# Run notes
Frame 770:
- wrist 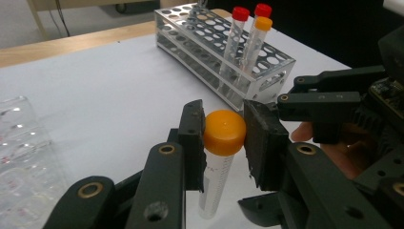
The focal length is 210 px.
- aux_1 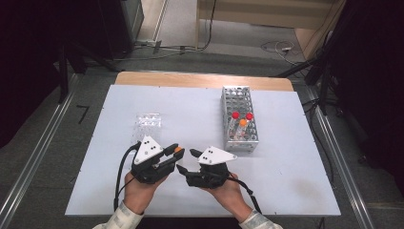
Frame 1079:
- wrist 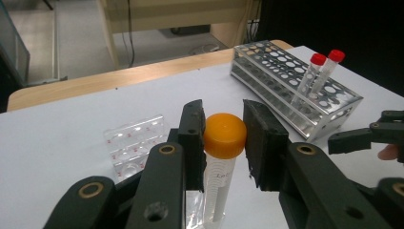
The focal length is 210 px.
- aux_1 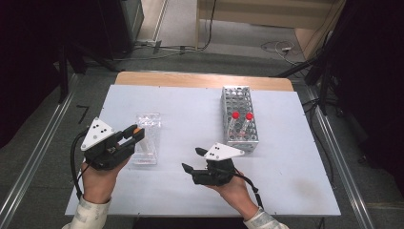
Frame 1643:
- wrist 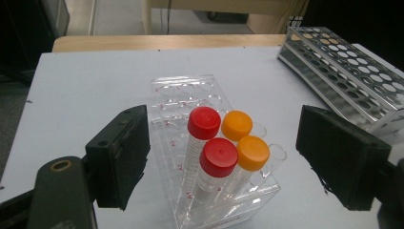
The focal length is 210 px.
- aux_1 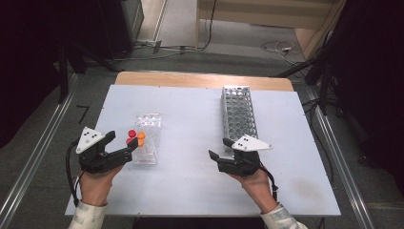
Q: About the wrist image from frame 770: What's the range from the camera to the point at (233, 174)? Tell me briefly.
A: 24.8 cm from the camera.
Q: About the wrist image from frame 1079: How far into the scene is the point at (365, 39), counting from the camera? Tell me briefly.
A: 96.3 cm, roughly.
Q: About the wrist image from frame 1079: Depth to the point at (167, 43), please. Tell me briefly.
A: Depth: 212.8 cm.
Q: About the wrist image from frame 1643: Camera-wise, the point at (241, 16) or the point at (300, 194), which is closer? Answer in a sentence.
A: The point at (300, 194) is nearer.
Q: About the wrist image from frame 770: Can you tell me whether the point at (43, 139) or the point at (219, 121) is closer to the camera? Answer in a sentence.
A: The nearer one is the point at (219, 121).
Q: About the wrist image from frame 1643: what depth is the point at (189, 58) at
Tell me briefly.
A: Roughly 41.2 cm from the viewpoint.
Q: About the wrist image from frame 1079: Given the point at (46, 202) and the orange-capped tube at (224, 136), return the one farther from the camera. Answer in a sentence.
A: The point at (46, 202), it's more distant.
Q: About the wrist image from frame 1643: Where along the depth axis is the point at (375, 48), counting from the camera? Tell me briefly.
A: 105.3 cm.
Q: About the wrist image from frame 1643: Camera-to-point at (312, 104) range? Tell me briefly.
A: Estimated at 37.2 cm.
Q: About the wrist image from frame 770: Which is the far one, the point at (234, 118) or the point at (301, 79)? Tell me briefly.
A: The point at (301, 79).
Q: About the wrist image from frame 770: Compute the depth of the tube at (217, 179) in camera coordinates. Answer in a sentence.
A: I'd say 11.0 cm.
